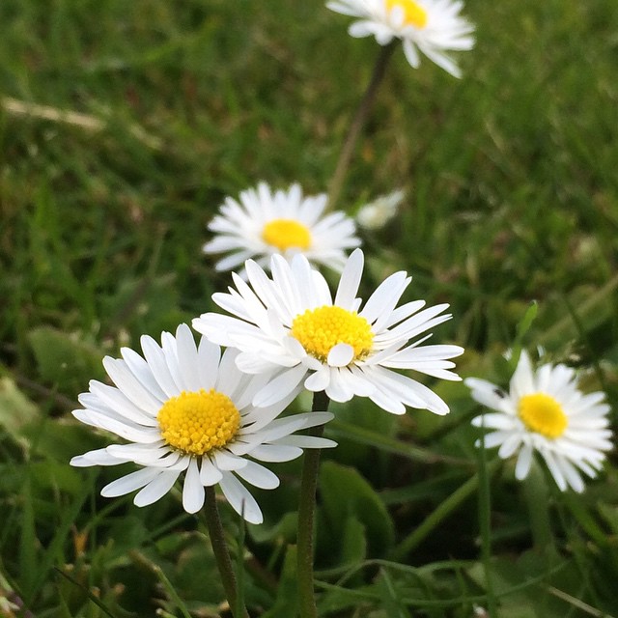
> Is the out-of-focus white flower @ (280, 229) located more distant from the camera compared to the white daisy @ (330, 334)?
yep
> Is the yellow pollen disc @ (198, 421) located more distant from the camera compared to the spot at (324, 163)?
nope
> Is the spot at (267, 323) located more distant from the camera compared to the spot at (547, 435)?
nope
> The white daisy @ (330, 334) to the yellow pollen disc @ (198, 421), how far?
approximately 1.4cm
